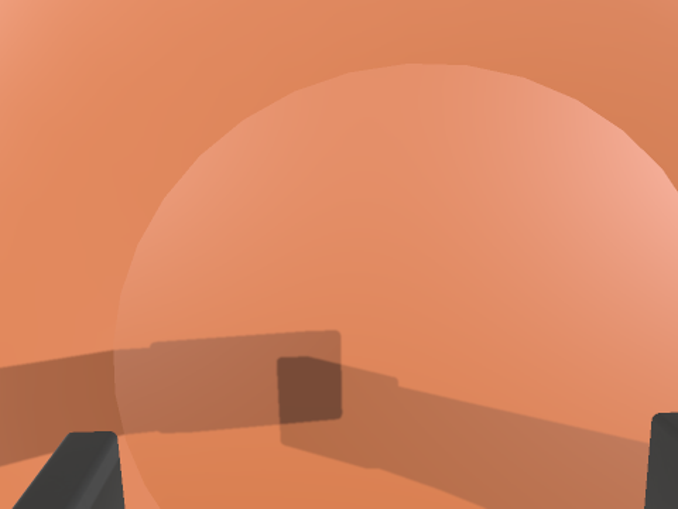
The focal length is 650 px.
1. Compare the point at 7,180 with the point at 401,440: which one is closer to the camera? Tell me briefly.
Closer: the point at 7,180
2. State how much farther from the camera the point at 643,413 is than the point at 34,231. Answer in a sentence.
The point at 643,413 is 2.0cm farther back.
3. Length of the straight line joining the point at 141,457 and the plate @ 310,249? Tell me briefly.
About 6.5cm apart.
4. Camera distance of the plate @ 310,249? Answer in a sentence.
The depth is 14.3cm.
5. From the camera, how far is the point at 452,109? Tell me briefly.
Approximately 13.8cm.
6. Need depth of the point at 308,433 from the camera. Tell me briefly.
Approximately 15.3cm.
